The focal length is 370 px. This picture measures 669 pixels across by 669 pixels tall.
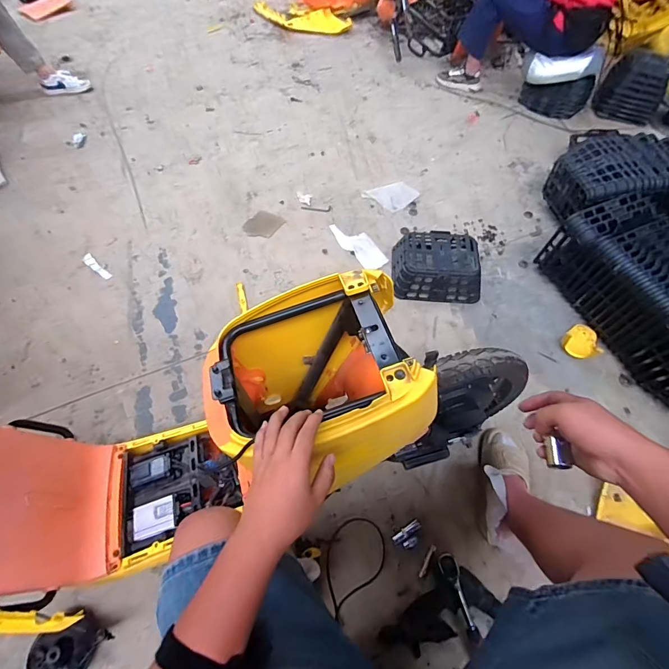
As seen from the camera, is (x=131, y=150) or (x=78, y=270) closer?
(x=78, y=270)

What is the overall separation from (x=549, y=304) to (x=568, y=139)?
0.982 meters

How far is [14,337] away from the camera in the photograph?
1.203 meters

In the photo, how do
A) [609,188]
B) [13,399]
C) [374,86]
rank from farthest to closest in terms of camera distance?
1. [374,86]
2. [609,188]
3. [13,399]

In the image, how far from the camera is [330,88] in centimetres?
216.7

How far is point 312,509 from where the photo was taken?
42.5 cm

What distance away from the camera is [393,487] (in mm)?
972

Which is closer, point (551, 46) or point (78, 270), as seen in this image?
point (78, 270)

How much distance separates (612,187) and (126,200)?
1.875 metres

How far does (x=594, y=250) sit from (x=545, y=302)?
0.771 ft

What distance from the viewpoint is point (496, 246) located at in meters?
1.482

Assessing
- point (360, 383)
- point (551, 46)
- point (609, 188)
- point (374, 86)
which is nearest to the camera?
point (360, 383)

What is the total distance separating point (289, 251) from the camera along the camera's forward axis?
144.5 cm

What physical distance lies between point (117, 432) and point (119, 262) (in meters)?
0.675

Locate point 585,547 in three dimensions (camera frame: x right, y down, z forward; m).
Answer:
(0.396, 0.337, 0.592)

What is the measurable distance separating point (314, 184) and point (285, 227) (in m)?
0.292

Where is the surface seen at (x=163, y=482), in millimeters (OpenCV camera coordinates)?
(-398, 346, 873)

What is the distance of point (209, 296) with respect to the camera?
132.5cm

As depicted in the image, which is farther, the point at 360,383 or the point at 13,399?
the point at 13,399

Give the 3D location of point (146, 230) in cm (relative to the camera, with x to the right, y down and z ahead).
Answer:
(-75.0, -41.3, 149.3)

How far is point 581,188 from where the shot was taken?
1.376 metres

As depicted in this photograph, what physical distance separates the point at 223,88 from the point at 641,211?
6.887 ft

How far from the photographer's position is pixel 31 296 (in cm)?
129.2
